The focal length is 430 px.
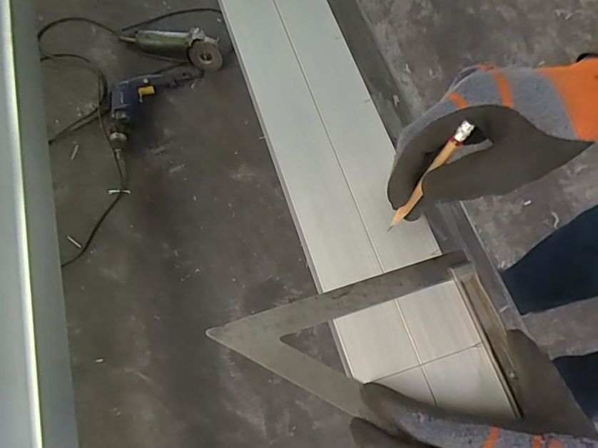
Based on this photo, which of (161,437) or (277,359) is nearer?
(277,359)

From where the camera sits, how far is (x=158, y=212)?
1.102 metres

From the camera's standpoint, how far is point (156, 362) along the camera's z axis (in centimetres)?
97.7

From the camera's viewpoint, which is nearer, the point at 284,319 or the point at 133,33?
the point at 284,319

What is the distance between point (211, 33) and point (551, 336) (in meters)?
1.181

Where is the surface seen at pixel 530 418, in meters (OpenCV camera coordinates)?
(0.154, 0.129, 0.288)

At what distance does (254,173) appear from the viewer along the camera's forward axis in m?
1.130

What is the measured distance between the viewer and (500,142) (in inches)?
10.58

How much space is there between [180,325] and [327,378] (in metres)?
0.755

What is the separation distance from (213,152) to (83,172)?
1.121ft

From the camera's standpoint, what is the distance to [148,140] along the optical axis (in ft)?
3.780

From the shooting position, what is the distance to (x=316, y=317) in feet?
1.075

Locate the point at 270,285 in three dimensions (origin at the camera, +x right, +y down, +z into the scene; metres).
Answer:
(-0.067, 0.148, 1.033)

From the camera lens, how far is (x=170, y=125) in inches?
46.53

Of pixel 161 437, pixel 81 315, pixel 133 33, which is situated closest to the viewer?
pixel 161 437

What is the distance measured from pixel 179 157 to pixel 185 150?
0.026 meters

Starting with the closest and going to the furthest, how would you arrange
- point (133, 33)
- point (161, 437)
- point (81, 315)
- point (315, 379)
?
point (315, 379), point (161, 437), point (81, 315), point (133, 33)

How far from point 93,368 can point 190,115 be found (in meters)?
0.693

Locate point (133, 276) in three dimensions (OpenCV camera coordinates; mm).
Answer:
(-399, 126, 1039)

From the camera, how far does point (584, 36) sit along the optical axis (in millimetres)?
1241

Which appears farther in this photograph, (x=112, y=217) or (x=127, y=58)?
(x=127, y=58)

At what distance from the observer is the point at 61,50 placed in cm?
124.2

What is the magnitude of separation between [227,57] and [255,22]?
0.861 meters
